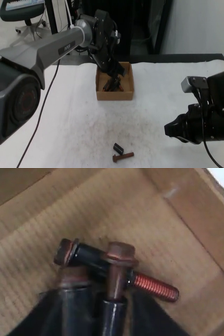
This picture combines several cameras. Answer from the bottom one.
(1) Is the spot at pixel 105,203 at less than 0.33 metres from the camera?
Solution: Yes
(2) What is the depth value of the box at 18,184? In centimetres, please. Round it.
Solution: 17
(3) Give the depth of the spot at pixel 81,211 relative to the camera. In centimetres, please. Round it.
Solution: 19
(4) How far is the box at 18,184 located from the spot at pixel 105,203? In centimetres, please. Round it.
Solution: 5
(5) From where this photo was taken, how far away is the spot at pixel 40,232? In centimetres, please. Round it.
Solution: 18
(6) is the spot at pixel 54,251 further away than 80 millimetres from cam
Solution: Yes
